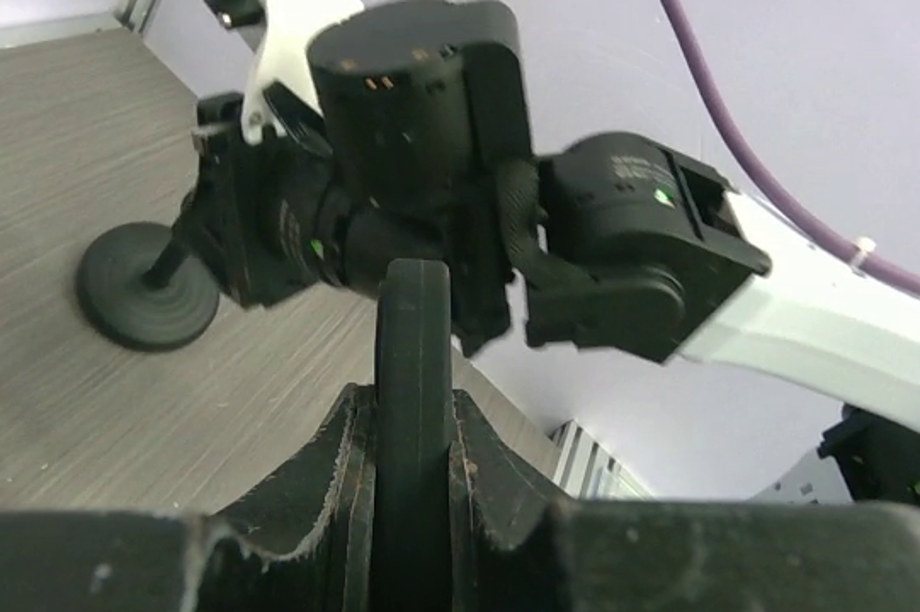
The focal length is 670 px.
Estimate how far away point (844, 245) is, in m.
0.278
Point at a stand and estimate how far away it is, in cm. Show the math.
Location: (147, 296)
Edge pixels: (96, 239), (190, 342)
Size in pixels = √((190 − 96)² + (342 − 239)²) = 139 px
Real size ≈ 11.4 cm
Distance = focal length × real size ÷ size in pixels = 670 × 11.4 ÷ 139 = 54.9 cm
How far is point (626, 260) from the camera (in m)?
0.230
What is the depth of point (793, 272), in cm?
25.0
